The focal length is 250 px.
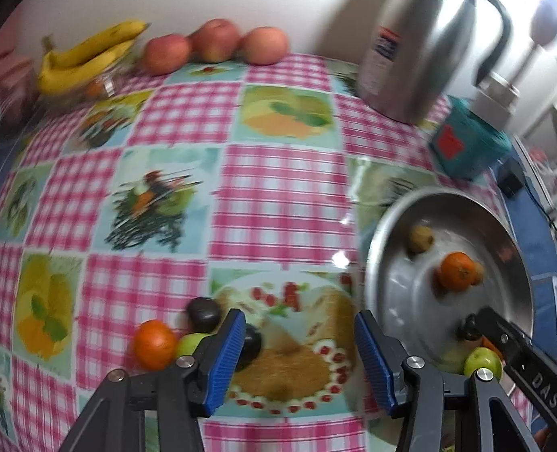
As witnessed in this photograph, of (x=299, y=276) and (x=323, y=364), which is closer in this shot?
(x=323, y=364)

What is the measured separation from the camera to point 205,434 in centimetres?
12.4

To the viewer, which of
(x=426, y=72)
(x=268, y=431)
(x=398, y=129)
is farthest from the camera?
(x=398, y=129)

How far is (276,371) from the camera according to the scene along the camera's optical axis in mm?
152

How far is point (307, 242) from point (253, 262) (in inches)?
1.81

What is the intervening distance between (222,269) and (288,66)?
31.7cm

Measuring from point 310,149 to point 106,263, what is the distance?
221 millimetres

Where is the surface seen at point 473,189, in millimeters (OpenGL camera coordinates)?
(258, 56, -253)

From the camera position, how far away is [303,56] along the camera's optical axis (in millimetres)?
345

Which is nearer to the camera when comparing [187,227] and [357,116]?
[187,227]

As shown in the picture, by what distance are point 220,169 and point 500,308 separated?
0.330 metres

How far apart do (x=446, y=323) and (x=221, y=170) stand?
251 millimetres

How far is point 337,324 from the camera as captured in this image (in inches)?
6.69

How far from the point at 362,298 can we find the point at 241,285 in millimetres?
94

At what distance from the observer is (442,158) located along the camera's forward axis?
0.257 meters

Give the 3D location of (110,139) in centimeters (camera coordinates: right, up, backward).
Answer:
(-20.0, 10.7, -23.3)

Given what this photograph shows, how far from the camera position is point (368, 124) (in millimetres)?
271

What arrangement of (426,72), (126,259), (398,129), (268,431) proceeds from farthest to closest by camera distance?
(398,129)
(426,72)
(126,259)
(268,431)

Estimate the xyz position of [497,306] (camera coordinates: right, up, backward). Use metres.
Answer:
(0.240, -0.082, -0.181)

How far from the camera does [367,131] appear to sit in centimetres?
26.5

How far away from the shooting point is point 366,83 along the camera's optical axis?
0.278 meters

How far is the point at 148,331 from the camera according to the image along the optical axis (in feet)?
0.426

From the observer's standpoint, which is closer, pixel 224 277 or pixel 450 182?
pixel 224 277
